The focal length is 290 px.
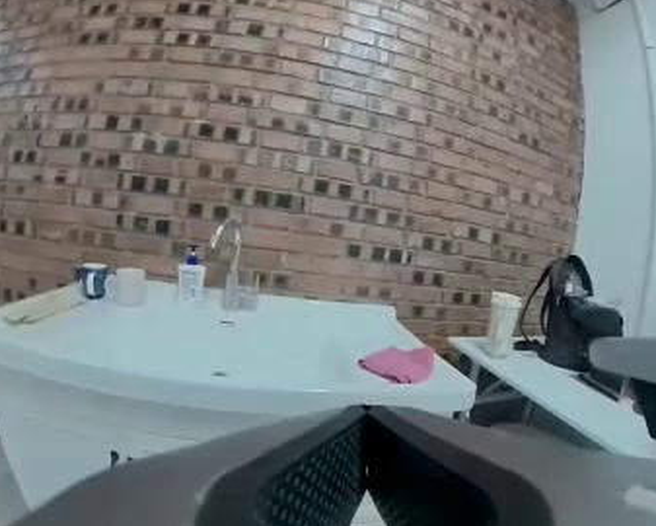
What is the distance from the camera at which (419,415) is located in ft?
0.306

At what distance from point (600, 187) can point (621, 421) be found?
102.6cm

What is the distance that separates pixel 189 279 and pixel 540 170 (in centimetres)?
134.2

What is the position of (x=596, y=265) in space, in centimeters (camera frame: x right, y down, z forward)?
(112.2, 0.9, 94.0)

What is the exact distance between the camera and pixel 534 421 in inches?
38.05

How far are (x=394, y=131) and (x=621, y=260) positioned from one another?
102.5 centimetres

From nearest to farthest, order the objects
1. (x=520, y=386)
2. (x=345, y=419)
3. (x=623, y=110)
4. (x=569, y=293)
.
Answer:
(x=345, y=419) → (x=520, y=386) → (x=569, y=293) → (x=623, y=110)

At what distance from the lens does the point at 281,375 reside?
48.3cm

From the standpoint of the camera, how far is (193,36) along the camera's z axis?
78.9 cm

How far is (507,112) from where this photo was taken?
95.0cm

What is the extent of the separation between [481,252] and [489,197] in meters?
0.209

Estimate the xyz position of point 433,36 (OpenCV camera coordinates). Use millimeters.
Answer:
(362, -841, 880)

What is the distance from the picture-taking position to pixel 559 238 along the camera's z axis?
1.048 m

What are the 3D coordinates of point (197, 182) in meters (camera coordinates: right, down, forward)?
(-0.397, -0.243, 0.854)

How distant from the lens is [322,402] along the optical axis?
17.46 inches

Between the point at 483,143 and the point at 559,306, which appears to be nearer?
the point at 559,306

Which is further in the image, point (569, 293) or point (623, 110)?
point (623, 110)

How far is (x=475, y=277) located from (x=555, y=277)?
31.1 cm

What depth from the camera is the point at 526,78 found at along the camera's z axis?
944 mm

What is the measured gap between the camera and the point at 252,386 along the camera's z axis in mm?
429

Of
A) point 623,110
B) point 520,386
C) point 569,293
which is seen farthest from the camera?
point 623,110

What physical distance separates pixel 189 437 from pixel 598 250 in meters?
1.505

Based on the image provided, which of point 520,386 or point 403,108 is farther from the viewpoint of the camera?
point 403,108
